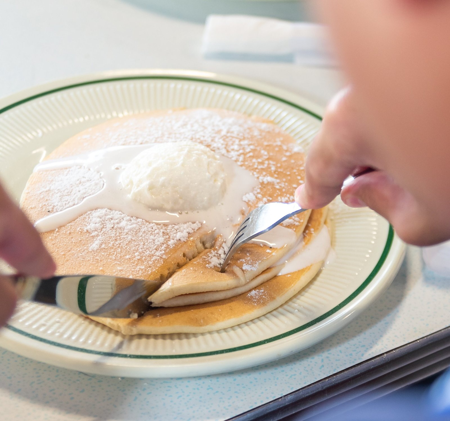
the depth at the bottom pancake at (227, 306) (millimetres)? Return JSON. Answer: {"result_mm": 311}
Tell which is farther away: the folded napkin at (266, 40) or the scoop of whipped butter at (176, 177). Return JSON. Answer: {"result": "folded napkin"}
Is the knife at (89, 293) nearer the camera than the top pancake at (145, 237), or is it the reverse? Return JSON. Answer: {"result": "knife"}
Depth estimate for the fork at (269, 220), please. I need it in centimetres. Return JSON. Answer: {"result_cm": 32.2}
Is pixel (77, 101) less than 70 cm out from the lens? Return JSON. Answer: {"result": true}
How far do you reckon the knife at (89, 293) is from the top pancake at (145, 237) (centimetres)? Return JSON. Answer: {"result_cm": 5.2}
